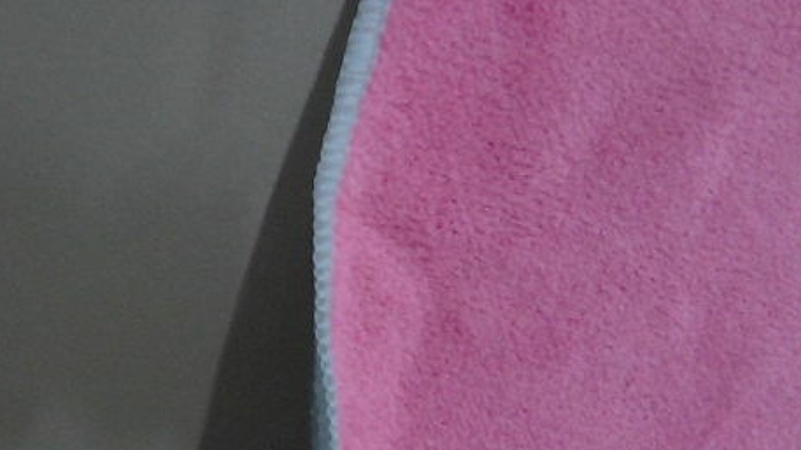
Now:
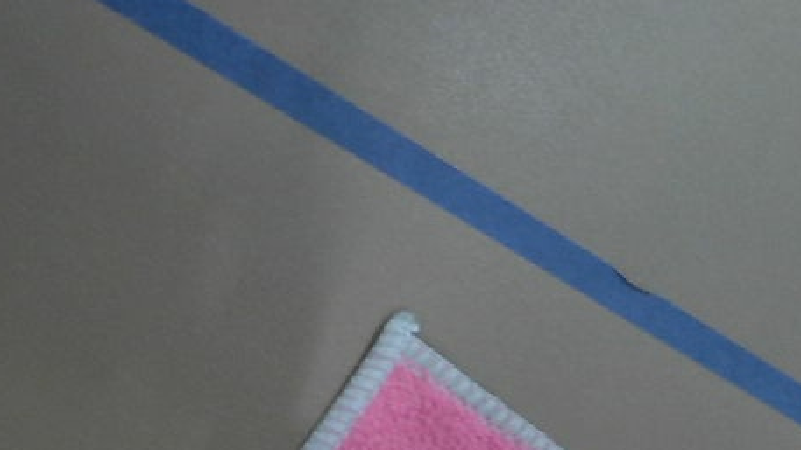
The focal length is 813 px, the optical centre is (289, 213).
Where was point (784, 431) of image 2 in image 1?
out of view
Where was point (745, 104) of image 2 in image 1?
out of view
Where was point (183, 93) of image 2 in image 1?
out of view
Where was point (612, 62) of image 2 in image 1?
out of view
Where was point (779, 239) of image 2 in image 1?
out of view
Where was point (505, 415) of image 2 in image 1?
out of view
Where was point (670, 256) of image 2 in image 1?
out of view
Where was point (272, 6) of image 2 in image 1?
out of view
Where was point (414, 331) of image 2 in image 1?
out of view
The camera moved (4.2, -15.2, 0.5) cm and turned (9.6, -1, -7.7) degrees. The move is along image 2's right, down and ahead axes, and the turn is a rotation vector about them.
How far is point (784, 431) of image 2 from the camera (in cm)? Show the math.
In image 1: out of view, so can't triangulate
Depth ≈ 22.5 cm
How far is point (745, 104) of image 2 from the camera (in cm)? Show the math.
In image 1: out of view, so can't triangulate
Depth ≈ 22.3 cm
